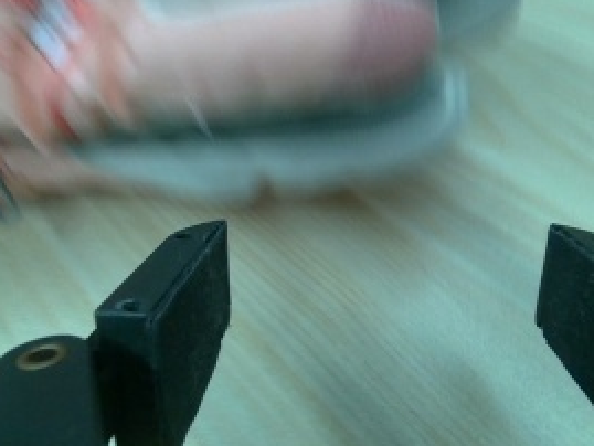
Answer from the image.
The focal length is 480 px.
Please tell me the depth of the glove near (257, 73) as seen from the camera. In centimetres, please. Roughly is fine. 11 centimetres
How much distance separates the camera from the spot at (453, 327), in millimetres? 130 millimetres
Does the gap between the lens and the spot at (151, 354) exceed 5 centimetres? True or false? true
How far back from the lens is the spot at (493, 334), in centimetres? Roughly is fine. 13 centimetres
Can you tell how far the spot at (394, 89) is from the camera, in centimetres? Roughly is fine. 11 centimetres
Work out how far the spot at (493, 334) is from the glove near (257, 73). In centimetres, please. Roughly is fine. 9 centimetres
